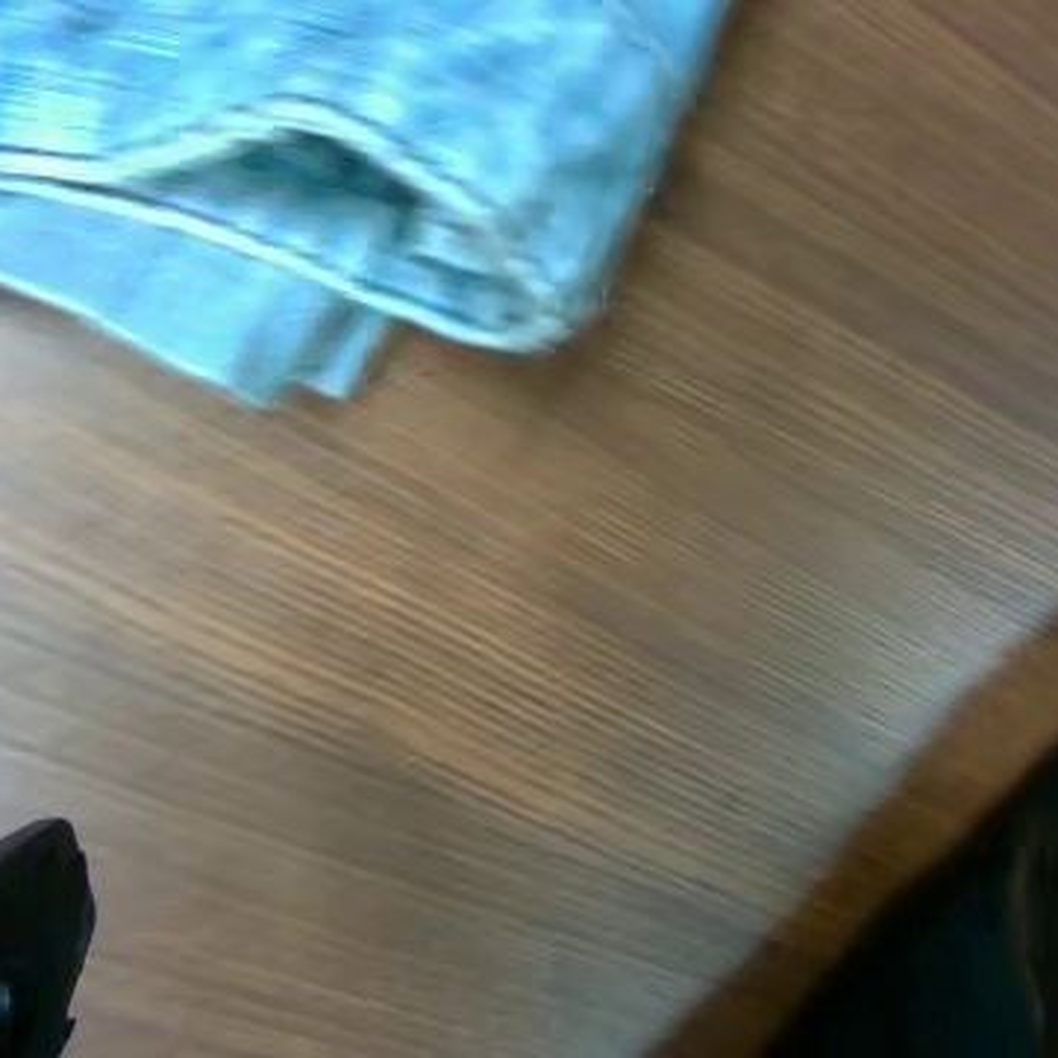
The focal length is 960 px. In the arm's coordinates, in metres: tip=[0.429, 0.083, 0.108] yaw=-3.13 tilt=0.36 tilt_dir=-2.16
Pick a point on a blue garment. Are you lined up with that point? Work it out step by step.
Blue garment: at (204, 119)
Spot straight below the gripper: (440, 596)
Error right in the image ≈ -0.038 m
Error up in the image ≈ 0.083 m
Image right, in the arm's axes = (cos(yaw), sin(yaw)) = (cos(-3.13), sin(-3.13)) = (-1.000, -0.012)
Image up, in the arm's axes = (-sin(yaw), cos(yaw)) = (0.012, -1.000)
Move = error right * image right + error up * image up = -0.038 * (-1.000, -0.012) + 0.083 * (0.012, -1.000) = (0.039, -0.083) m
Target = tip + move = (0.429, 0.083) + (0.039, -0.083) = (0.468, 0.000) m
Length of the move = sqrt(0.039^2 + (-0.083)^2) = 0.092 m
Lined up (within 0.02 m)? 0.092 >= 0.02, so no
